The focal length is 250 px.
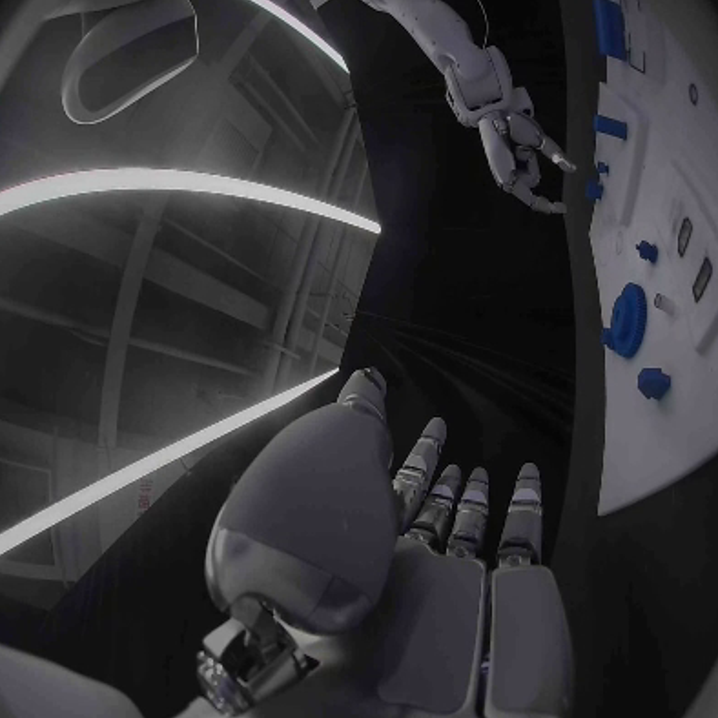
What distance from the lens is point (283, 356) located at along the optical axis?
246.5cm

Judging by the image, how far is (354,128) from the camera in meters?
2.881

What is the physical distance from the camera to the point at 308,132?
2.585m

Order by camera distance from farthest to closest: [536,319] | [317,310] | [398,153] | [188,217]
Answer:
[317,310] > [188,217] > [398,153] > [536,319]

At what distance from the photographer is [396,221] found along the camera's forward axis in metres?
1.614

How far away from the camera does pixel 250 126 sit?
6.477ft

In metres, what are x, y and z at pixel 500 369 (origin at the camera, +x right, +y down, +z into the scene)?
(0.600, 0.025, 0.970)

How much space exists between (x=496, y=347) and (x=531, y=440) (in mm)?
423

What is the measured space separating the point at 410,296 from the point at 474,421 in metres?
0.754

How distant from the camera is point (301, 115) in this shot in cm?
245.3

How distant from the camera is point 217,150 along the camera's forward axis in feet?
5.816

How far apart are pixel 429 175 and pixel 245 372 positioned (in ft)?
7.145

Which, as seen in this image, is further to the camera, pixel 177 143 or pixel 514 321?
pixel 177 143

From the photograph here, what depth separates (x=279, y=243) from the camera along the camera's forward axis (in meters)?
2.660

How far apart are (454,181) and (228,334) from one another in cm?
221.6

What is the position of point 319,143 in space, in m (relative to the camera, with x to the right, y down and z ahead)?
(-0.487, -2.221, 2.775)

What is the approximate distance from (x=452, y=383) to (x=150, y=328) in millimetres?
2279

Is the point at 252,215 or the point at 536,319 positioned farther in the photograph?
the point at 252,215

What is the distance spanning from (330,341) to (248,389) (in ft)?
3.642

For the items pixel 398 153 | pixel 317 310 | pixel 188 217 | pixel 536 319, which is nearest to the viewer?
pixel 536 319

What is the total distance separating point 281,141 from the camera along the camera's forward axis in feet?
7.665

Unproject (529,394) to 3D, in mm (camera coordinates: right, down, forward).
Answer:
(666, 99, 845)

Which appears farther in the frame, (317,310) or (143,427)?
(317,310)
